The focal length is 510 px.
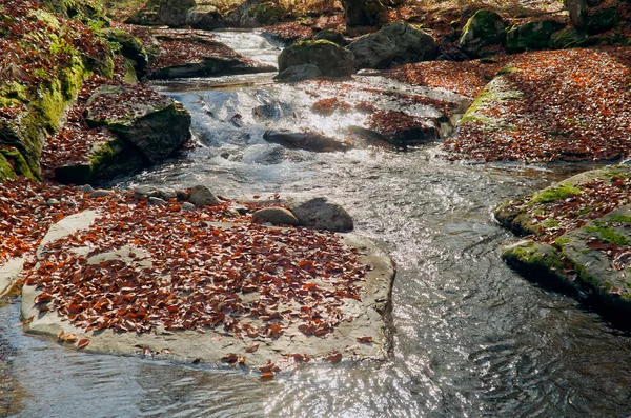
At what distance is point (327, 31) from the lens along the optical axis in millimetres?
25812

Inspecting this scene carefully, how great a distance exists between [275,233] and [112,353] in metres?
3.80

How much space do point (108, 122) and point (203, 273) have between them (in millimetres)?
7833

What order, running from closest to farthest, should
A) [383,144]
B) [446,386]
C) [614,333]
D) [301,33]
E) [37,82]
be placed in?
[446,386] < [614,333] < [37,82] < [383,144] < [301,33]

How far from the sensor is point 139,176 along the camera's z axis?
1274cm

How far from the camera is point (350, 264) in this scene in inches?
306

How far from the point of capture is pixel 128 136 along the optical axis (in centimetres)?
1306

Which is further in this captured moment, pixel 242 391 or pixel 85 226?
pixel 85 226

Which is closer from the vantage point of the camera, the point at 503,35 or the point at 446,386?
the point at 446,386

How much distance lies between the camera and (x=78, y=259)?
709 centimetres

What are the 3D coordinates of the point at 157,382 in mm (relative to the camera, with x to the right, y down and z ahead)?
(-1567, 1718, 5008)

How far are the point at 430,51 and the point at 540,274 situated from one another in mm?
19671

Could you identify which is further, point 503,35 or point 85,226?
point 503,35

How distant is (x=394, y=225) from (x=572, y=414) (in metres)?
5.25

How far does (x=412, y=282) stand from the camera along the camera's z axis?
25.0ft

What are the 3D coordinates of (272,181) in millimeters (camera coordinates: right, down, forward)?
(-1057, -679, 12555)

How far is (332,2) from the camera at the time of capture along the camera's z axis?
34.8 meters

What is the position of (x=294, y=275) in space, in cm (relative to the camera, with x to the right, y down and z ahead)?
(-29, 94, 718)

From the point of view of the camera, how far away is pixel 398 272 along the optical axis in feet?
26.1

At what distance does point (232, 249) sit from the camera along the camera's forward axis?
785cm

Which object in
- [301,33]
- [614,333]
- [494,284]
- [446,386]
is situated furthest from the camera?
[301,33]

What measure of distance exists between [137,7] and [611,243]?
40273 millimetres

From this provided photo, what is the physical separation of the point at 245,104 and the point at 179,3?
893 inches
